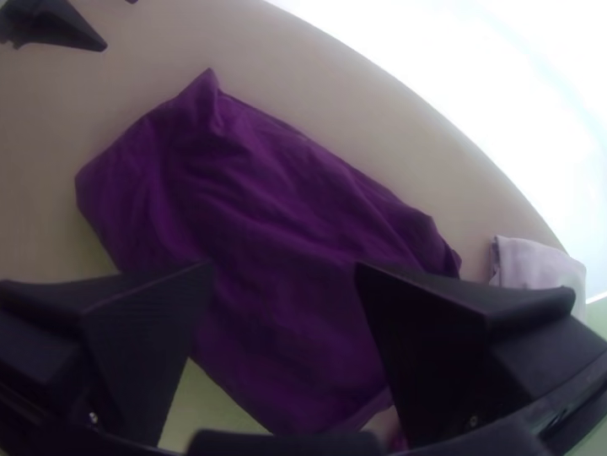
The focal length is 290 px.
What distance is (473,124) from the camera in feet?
1.272

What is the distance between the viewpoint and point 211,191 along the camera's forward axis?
0.182 meters

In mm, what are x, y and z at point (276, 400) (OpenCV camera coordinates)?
(-14, 102, 147)

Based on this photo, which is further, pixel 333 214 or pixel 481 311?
pixel 333 214

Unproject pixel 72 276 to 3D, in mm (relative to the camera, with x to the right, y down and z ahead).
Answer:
(-186, 47, 179)

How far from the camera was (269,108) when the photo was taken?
0.948 feet

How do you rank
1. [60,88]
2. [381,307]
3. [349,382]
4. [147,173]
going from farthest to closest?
[60,88] > [147,173] > [349,382] > [381,307]

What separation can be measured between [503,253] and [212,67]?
40.2 cm

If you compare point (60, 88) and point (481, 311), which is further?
point (60, 88)

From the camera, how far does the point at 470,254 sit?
28.3 centimetres

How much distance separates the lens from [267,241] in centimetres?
17.4

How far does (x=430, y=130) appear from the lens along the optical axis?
1.127ft

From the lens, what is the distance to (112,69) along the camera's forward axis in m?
0.261

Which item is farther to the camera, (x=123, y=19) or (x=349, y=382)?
(x=123, y=19)

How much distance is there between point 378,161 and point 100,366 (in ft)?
0.982

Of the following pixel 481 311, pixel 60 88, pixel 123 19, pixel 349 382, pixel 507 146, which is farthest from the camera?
pixel 507 146

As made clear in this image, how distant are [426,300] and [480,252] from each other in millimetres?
279

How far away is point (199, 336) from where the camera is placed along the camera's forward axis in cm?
15.4

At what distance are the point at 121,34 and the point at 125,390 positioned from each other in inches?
17.84

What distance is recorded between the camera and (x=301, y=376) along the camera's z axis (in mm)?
154

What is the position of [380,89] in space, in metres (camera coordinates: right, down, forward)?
(0.108, -0.185, 0.352)

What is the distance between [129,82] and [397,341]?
0.354 metres
